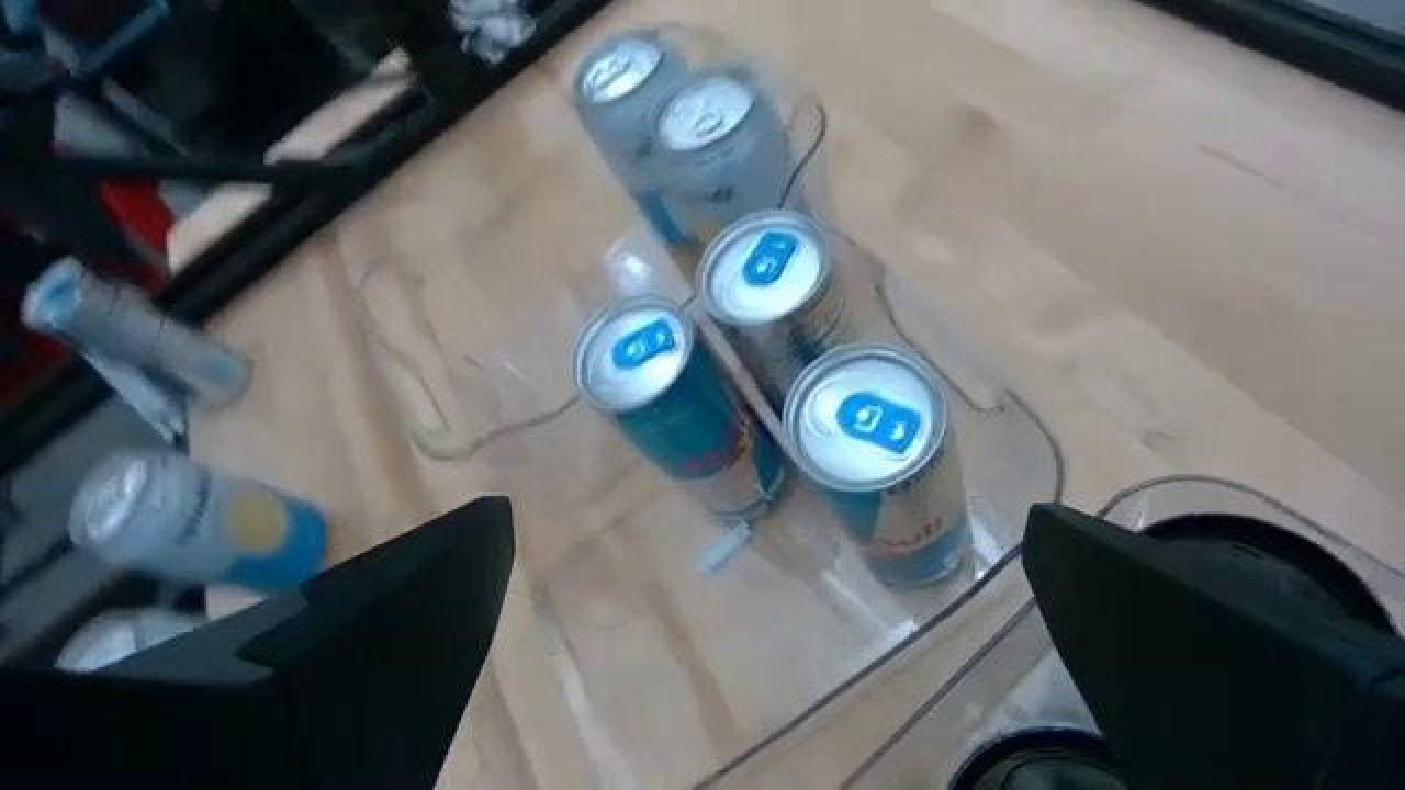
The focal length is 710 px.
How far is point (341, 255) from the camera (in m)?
0.629
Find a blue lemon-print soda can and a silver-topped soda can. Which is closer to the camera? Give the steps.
Blue lemon-print soda can: at (183, 523), depth ≈ 38.6 cm
Silver-topped soda can: at (769, 275), depth ≈ 26.2 cm
Compare the depths: 26.2 < 38.6
Closer: silver-topped soda can
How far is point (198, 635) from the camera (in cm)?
6.3
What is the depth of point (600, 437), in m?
0.434
